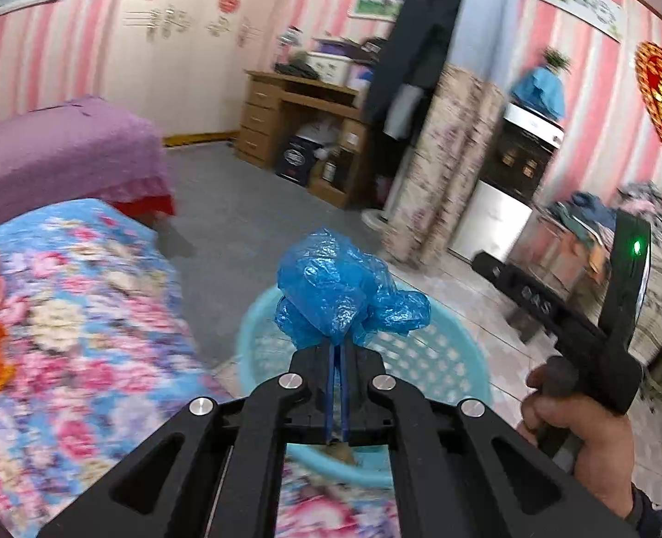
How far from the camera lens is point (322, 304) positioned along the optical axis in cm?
11.9

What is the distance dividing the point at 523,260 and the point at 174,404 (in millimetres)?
1777

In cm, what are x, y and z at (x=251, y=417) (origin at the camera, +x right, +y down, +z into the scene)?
(-2.1, 3.8, 6.4)

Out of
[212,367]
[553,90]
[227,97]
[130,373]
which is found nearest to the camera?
[130,373]

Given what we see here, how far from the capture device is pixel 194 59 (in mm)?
1704

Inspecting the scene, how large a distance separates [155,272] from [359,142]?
1.459 m

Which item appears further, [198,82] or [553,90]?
[198,82]

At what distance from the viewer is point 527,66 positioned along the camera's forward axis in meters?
1.082

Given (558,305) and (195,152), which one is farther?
(195,152)

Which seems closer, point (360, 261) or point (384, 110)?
point (360, 261)

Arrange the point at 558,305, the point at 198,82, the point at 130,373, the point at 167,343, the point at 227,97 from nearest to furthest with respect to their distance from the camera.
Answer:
the point at 558,305 → the point at 130,373 → the point at 167,343 → the point at 198,82 → the point at 227,97

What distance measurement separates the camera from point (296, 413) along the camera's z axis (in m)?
0.072

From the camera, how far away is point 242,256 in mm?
1144

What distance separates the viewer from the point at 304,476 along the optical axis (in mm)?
158

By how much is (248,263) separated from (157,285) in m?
0.810

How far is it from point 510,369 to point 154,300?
1224 millimetres

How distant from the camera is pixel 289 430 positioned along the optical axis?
0.068 metres

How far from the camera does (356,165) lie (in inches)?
63.25

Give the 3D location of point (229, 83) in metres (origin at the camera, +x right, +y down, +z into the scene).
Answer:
(-0.959, -1.709, 2.125)

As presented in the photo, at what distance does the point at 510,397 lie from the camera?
837 millimetres

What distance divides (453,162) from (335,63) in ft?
4.275

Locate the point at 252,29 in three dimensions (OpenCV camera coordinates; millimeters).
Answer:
(-761, -2245, 1904)

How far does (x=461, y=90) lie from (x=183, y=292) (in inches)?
50.48
